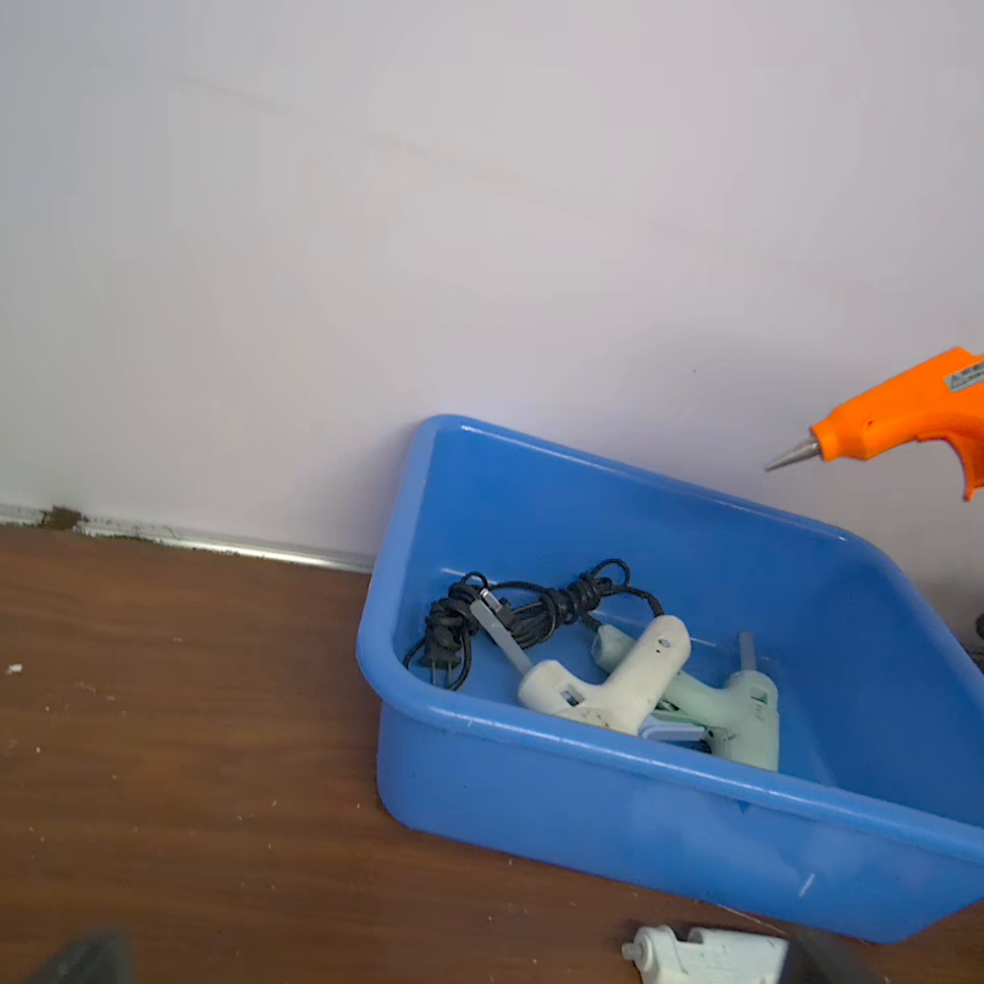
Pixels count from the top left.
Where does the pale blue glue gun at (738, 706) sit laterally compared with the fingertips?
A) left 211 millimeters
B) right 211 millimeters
B
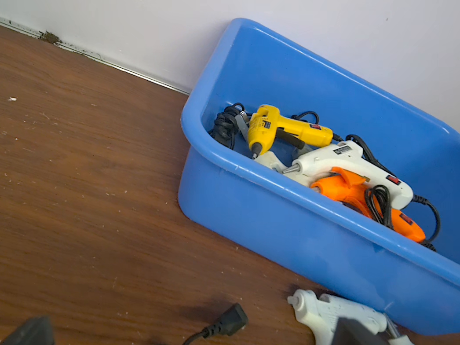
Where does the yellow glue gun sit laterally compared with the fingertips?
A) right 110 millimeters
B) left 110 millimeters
A
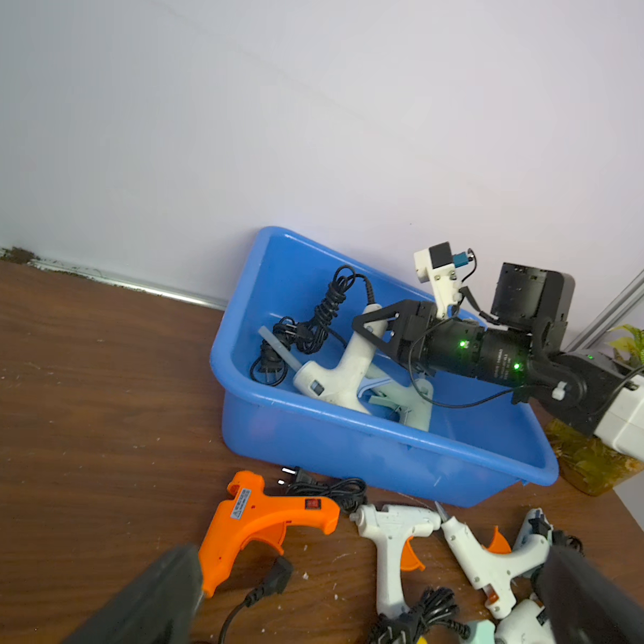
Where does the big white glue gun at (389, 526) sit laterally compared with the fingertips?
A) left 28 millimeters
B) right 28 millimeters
B
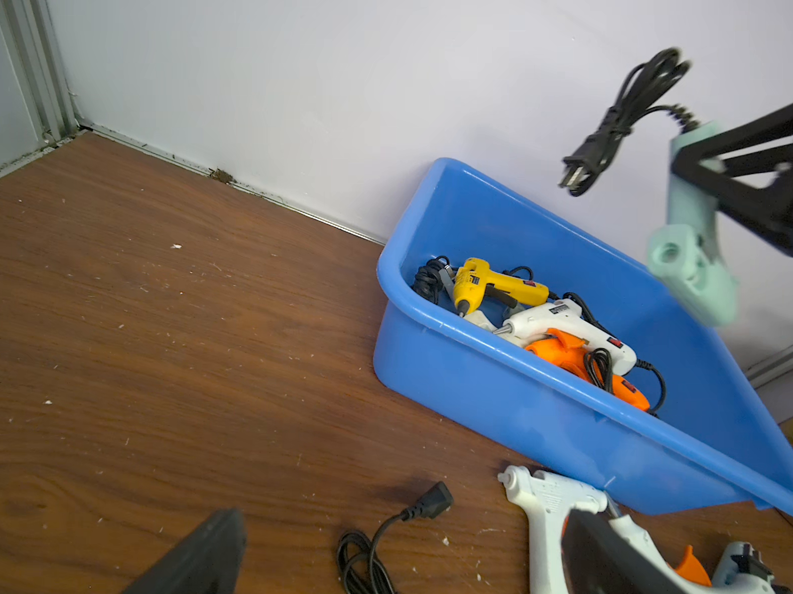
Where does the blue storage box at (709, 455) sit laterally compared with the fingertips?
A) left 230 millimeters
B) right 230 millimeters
B
